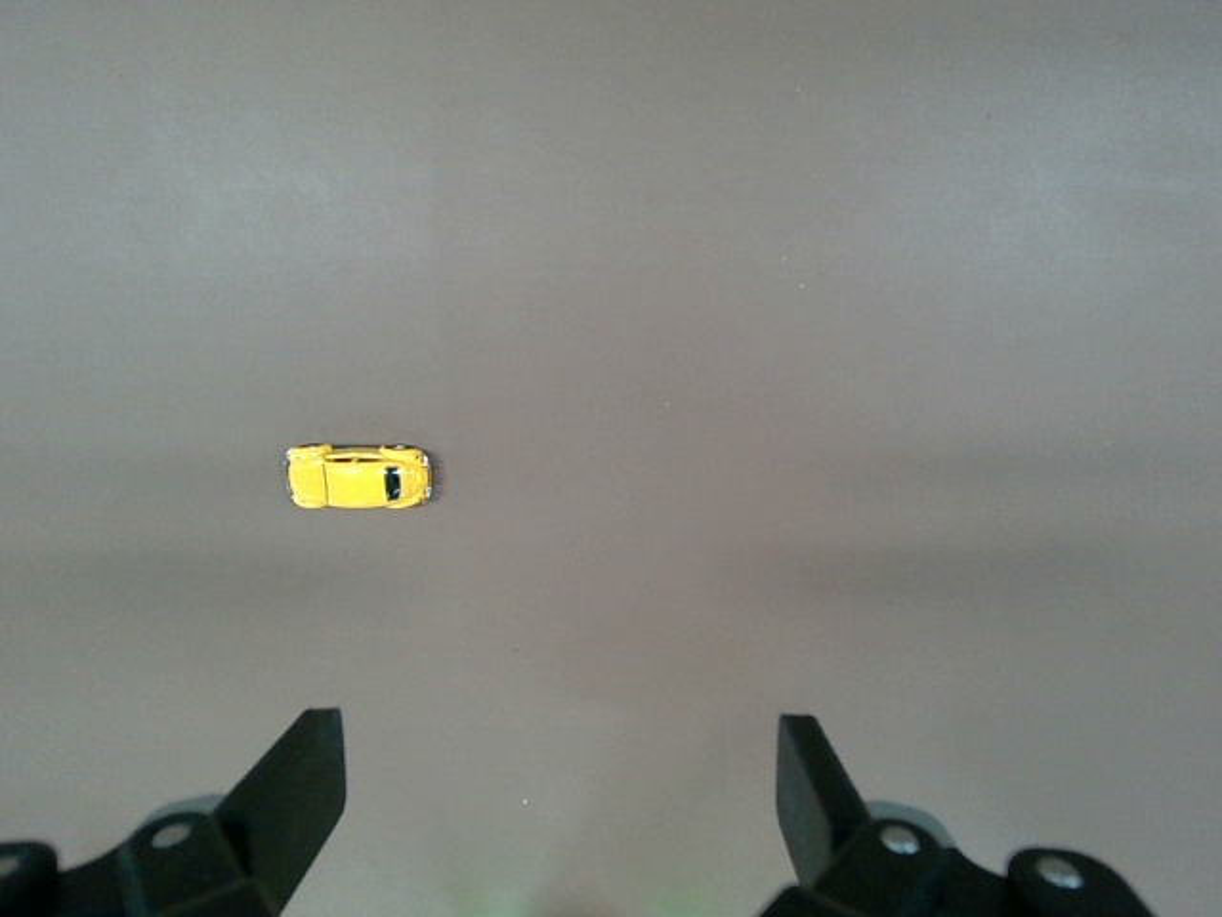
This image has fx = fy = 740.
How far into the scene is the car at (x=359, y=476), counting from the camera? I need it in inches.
21.1 in
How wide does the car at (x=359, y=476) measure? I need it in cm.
4.5 cm
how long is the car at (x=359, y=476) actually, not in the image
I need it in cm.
10.7 cm
